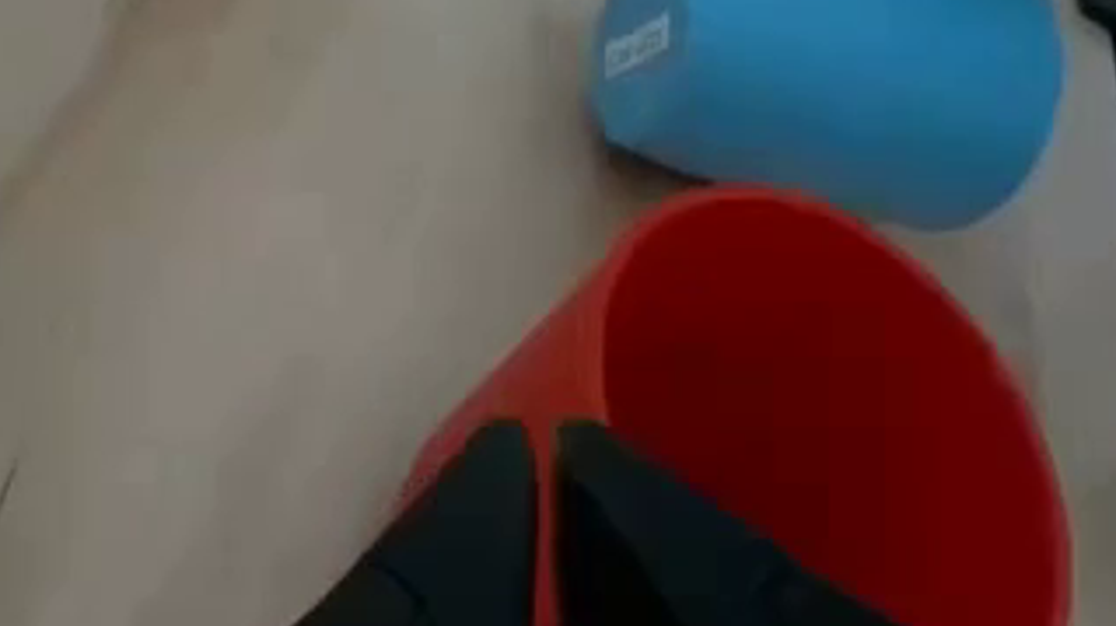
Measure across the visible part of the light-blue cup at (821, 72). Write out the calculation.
True span ≈ 12.0 cm
Endpoints: (597, 41), (1054, 106)
Apparent span = √((1054 - 597)² + (106 - 41)²) = 462 px
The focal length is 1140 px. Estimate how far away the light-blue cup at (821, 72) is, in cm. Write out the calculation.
Distance from the camera = focal length × true span / apparent span = 1140 × 12.0 / 462 = 29.6 cm
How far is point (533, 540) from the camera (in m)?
0.08
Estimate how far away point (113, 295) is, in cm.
23.3
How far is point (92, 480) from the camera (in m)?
0.21
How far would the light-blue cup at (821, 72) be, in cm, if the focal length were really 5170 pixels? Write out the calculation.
Distance from the camera = focal length × true span / apparent span = 5170 × 12.0 / 462 = 134.3 cm
